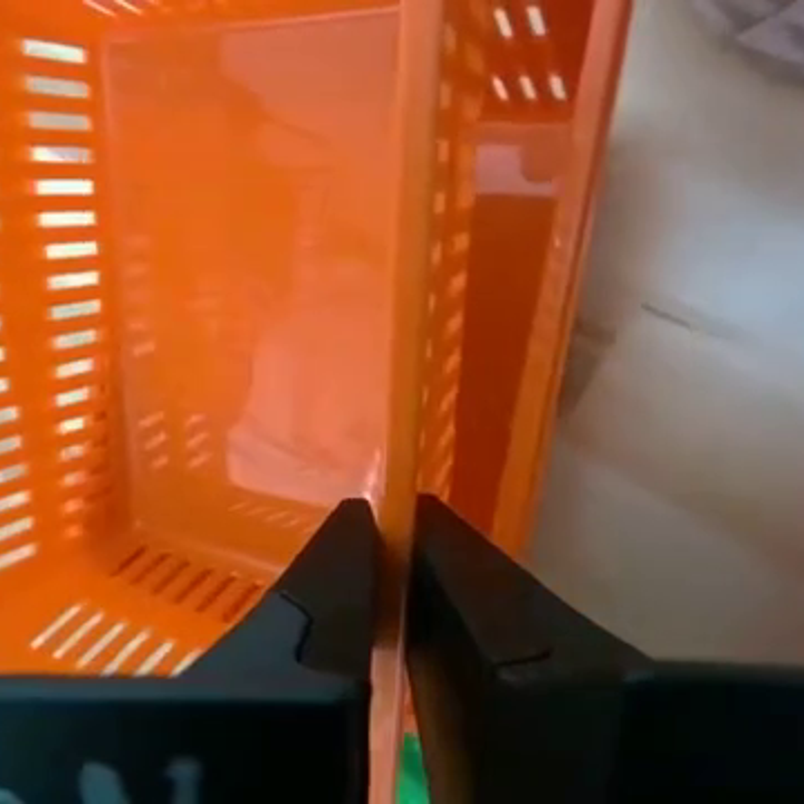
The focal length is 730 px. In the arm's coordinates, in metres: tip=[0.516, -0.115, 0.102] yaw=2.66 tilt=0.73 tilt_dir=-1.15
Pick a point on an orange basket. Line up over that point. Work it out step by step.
Orange basket: at (159, 177)
Going straight down, the gripper lands at: (562, 495)
Gap right in the picture ≈ -0.074 m
Gap up in the picture ≈ 0.080 m
Picture right, in the arm's axes = (cos(yaw), sin(yaw)) = (cos(2.66), sin(2.66)) = (-0.886, 0.463)
Picture up, in the arm's axes = (-sin(yaw), cos(yaw)) = (-0.463, -0.886)
Move = gap right × picture right + gap up × picture up = -0.074 × (-0.886, 0.463) + 0.080 × (-0.463, -0.886) = (0.029, -0.105) m
New position = tip + move = (0.516, -0.115) + (0.029, -0.105) = (0.545, -0.220) m
Distance to move = √(0.029² + (-0.105)²) = 0.109 m
Lined up before the move (within 0.02 m)? 0.109 ≥ 0.02, so no
